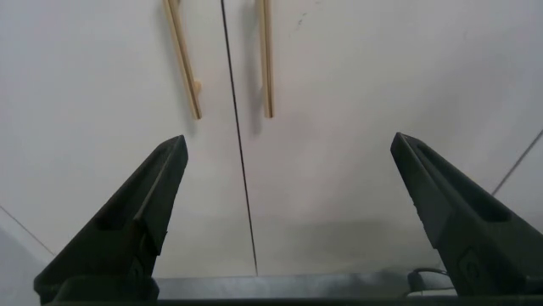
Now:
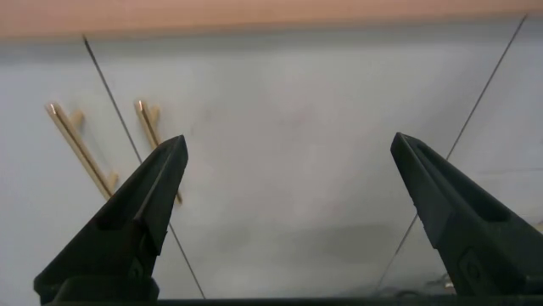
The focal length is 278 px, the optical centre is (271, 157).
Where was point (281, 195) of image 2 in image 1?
[378, 140]
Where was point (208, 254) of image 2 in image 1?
[275, 219]
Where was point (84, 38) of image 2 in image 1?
out of view
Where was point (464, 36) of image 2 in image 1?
out of view
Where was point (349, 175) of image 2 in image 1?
[460, 117]
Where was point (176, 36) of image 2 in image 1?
out of view
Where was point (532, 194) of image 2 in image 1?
out of view
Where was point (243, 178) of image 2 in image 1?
[346, 113]
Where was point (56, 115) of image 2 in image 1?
out of view
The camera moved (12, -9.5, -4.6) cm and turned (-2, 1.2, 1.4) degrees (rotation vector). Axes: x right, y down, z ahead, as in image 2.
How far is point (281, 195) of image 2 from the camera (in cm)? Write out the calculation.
In image 1: (378, 140)
Lens distortion: small
Without the rotation = (378, 140) rotated by (2, -1.2, -1.4) degrees = (371, 128)
Disparity in x = 371 - 281 = 90 px
Pixels from centre = 371 - 271 = 100 px
Depth = (focal length * move right - pixels from centre * move ahead) / disparity = (278 * 12 - 100 * (-4.6)) / 90 = (3336 - (-460)) / 90 = 3796 / 90 = 42.2 cm
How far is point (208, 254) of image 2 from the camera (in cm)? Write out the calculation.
In image 1: (275, 219)
Lens distortion: small
Without the rotation = (275, 219) rotated by (2, -1.2, -1.4) degrees = (271, 209)
Disparity in x = 271 - 208 = 63 px
Pixels from centre = 271 - 271 = 0 px
Depth = (focal length * move right - pixels from centre * move ahead) / disparity = (278 * 12 - 0 * (-4.6)) / 63 = (3336 - 0) / 63 = 3336 / 63 = 53.0 cm
